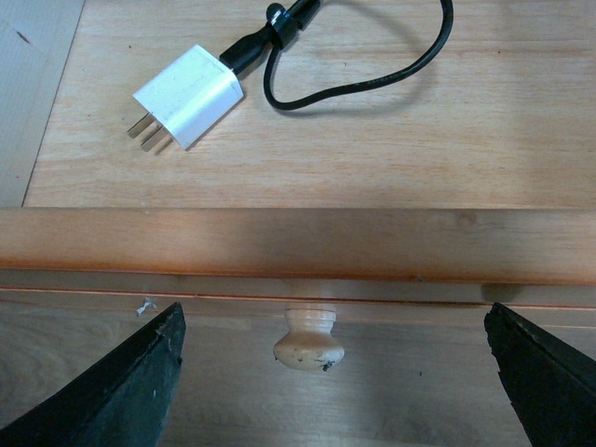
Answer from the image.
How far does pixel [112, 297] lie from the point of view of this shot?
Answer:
Approximately 14cm.
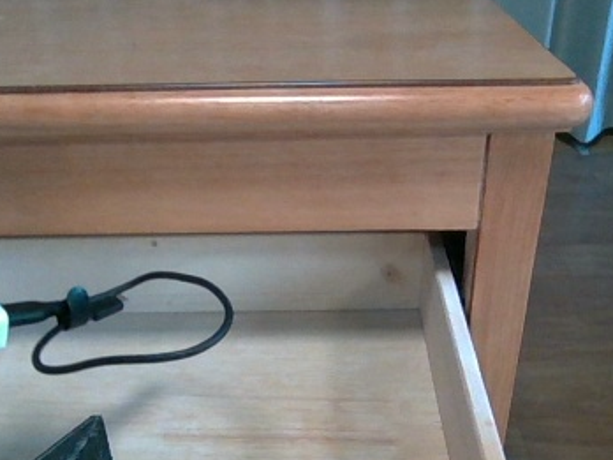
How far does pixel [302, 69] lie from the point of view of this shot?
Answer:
Approximately 40cm.
